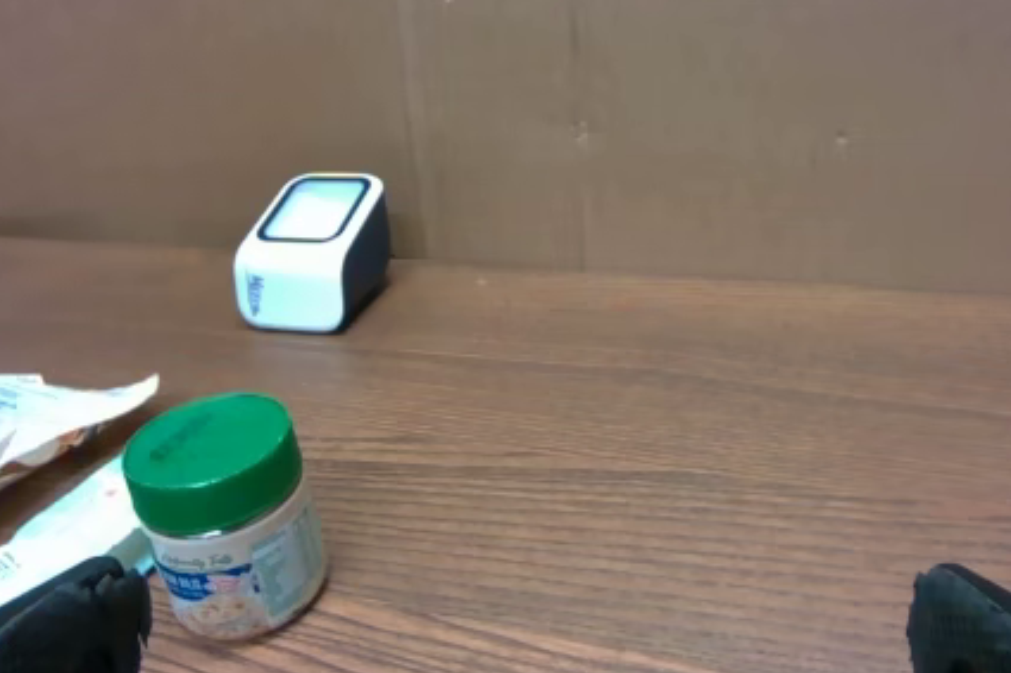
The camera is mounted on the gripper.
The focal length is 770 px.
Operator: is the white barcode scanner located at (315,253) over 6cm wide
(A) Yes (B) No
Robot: A
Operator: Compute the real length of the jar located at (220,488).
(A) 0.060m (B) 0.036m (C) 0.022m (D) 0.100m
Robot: D
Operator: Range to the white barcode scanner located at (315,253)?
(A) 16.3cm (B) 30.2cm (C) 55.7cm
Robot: C
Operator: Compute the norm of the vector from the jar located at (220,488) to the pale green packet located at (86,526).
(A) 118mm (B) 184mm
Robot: A
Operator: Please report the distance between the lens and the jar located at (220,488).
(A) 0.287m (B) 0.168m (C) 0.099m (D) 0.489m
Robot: A
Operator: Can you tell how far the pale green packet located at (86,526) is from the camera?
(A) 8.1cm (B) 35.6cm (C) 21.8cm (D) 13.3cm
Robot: B
